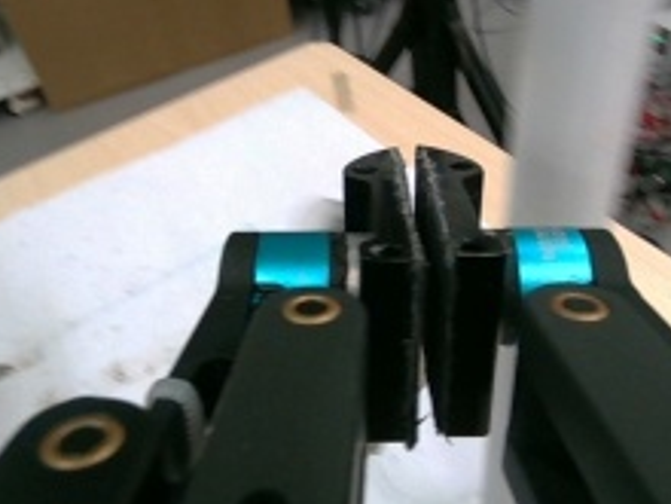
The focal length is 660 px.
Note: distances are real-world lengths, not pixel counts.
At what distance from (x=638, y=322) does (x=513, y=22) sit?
6.611 ft

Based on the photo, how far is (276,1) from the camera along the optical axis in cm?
190.0

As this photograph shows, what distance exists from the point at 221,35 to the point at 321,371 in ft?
6.446

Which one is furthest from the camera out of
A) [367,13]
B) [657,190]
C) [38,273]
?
[367,13]

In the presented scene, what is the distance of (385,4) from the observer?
6.584 feet

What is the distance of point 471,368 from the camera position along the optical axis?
0.089m

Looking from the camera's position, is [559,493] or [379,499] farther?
[379,499]

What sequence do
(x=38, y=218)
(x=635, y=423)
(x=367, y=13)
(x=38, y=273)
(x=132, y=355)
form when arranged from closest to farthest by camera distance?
(x=635, y=423) → (x=132, y=355) → (x=38, y=273) → (x=38, y=218) → (x=367, y=13)

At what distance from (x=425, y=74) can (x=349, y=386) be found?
4.612 feet

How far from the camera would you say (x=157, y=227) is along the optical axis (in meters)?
0.448

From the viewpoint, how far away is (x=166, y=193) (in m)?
0.474

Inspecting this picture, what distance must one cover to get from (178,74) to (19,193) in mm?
1498

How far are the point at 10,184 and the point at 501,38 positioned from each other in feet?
5.319

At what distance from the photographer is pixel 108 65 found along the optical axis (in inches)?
71.95

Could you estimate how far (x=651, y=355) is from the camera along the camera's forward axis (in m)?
0.065

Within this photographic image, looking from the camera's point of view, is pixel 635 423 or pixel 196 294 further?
pixel 196 294

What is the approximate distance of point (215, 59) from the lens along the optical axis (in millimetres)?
1937

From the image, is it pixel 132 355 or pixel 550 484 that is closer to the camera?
pixel 550 484

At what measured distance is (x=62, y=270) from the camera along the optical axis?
43.1 centimetres

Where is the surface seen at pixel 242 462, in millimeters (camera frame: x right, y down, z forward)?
(-7, 16, 52)

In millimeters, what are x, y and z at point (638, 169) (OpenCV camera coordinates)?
(637, -173, 1367)

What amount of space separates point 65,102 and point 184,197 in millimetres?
1566

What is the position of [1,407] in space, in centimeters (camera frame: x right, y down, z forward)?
(-17.9, 8.4, 35.9)
